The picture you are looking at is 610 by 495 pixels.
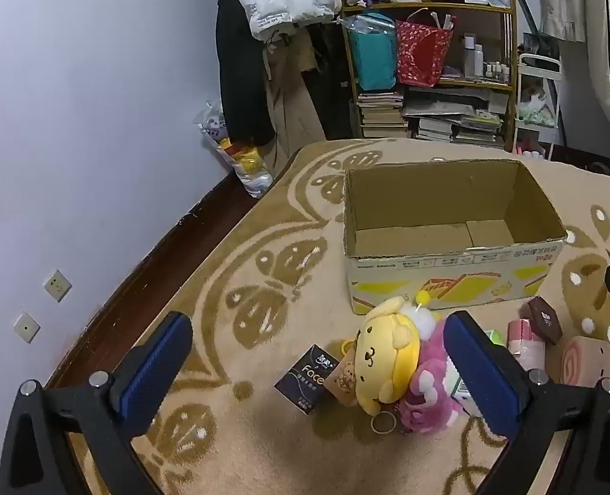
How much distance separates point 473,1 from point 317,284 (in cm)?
113.2

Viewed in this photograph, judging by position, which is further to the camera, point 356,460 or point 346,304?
point 346,304

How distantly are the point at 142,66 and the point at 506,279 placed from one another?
4.075 ft

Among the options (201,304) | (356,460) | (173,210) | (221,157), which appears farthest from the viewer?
(221,157)

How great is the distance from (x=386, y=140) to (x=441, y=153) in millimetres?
142

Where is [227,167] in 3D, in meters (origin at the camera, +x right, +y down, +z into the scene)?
(-0.387, -0.390, 1.401)

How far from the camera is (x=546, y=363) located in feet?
0.77

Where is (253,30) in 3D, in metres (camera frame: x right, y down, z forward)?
(-0.168, -0.658, 0.723)

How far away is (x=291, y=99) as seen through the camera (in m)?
1.12

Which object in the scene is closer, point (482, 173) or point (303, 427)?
point (303, 427)

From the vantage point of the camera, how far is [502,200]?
35.8 cm

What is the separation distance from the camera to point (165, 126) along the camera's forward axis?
3.376 feet

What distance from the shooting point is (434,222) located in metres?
0.40

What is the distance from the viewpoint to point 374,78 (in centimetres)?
101.5

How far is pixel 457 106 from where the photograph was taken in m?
1.03

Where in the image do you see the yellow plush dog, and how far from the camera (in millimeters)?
(383, 354), 236 millimeters

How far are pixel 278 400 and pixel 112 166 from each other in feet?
3.30

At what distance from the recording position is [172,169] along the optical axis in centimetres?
112.7
